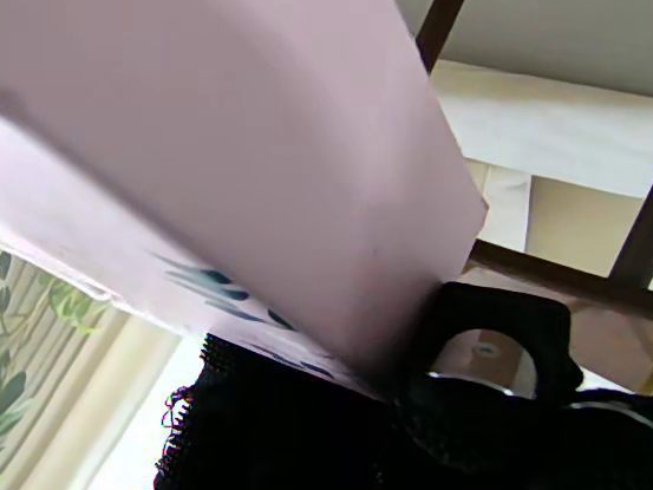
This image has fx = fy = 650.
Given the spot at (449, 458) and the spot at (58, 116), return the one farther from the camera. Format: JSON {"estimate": "spot at (449, 458)"}
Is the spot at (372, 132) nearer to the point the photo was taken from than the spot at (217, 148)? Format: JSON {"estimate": false}
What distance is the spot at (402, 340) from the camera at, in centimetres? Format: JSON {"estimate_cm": 10.8}
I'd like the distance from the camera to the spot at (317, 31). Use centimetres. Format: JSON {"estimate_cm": 7.4}
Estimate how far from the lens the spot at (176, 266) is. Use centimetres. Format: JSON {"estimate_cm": 7.7}
